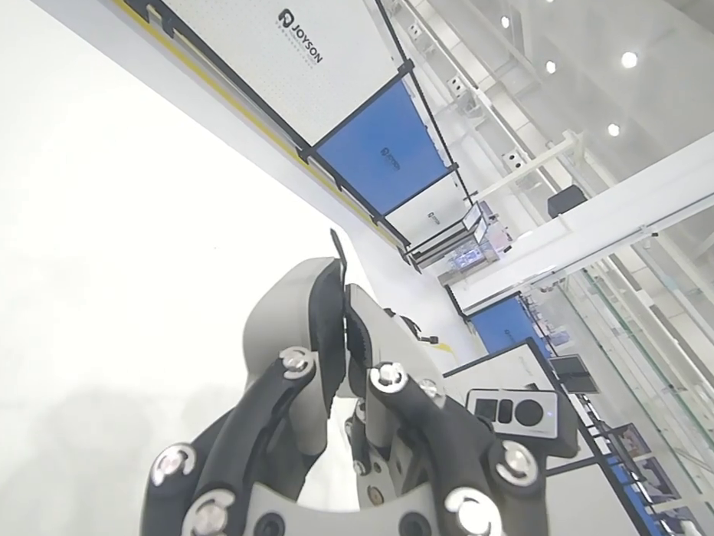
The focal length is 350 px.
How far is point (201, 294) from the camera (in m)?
0.322
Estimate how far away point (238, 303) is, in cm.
36.0
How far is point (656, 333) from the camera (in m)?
4.115
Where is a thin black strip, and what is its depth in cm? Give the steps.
Location: (407, 67)
Endpoints: (312, 153), (412, 62)
Span in the image = sqrt((412 - 312)**2 + (153 - 62)**2) = 135 px
Actual span ~ 90.2 cm
Depth = focal length * actual span / span in the image = 350 * 90.2 / 135 = 233.9 cm
